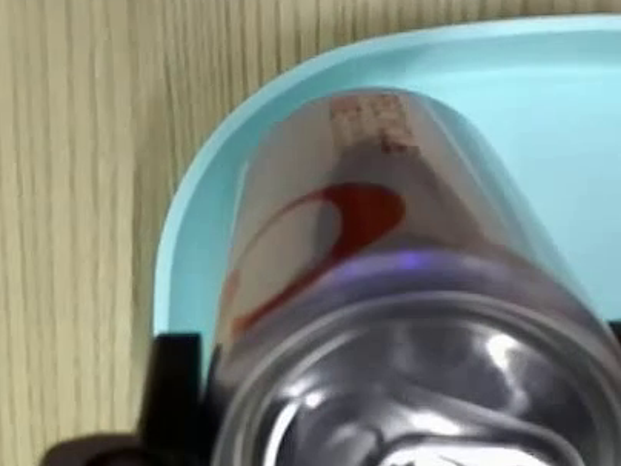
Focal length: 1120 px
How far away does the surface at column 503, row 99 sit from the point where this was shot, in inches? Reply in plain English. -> From the lens, the surface at column 503, row 99 is about 11.4 inches away.
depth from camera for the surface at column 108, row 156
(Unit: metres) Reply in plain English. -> The distance between the lens and the surface at column 108, row 156 is 0.289 metres.
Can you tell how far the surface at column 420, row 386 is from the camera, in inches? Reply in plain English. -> The camera sees the surface at column 420, row 386 at a depth of 5.5 inches.
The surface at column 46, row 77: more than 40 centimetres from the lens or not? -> no
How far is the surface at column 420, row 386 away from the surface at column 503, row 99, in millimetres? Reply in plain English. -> The estimated distance from the surface at column 503, row 99 to the surface at column 420, row 386 is 163 millimetres.
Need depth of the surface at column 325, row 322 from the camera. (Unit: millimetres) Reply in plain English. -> Along the camera's viewing axis, the surface at column 325, row 322 is 138 millimetres out.
